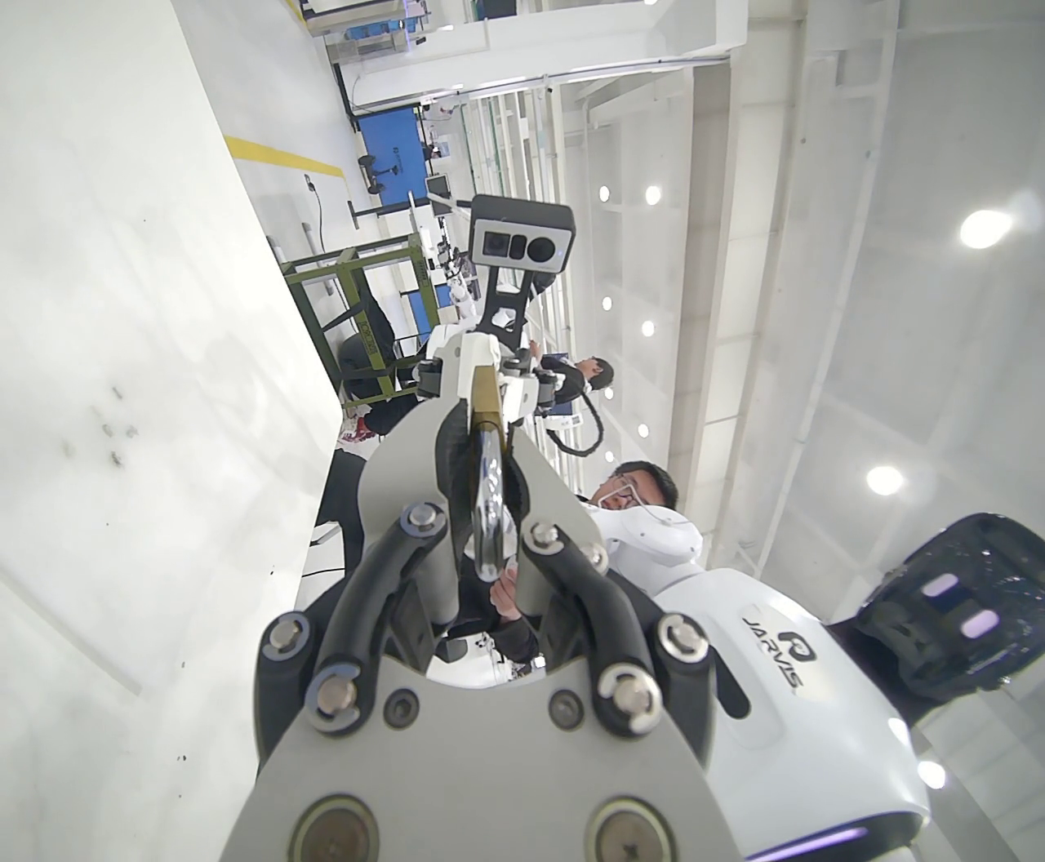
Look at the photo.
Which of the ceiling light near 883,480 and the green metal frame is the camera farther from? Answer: ceiling light
